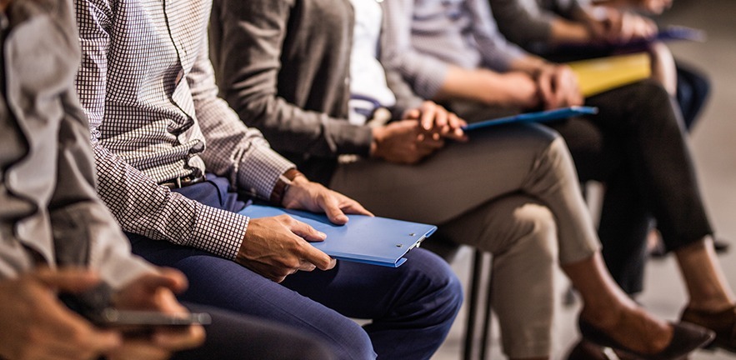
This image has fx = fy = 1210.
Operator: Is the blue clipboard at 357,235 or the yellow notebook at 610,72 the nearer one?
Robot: blue clipboard
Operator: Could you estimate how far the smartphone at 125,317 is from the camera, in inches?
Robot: 47.8
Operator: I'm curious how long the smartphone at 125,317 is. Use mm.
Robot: 152
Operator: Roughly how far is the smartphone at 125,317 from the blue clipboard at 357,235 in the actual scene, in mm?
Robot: 443
